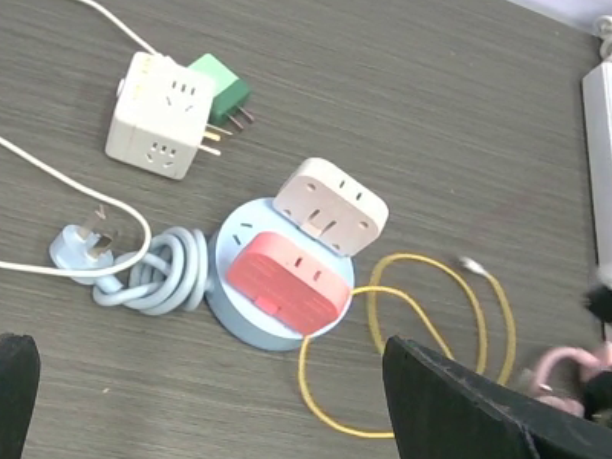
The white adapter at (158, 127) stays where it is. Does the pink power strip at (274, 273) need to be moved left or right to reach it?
left
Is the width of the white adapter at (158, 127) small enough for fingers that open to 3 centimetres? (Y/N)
N
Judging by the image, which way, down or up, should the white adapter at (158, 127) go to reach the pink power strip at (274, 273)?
down
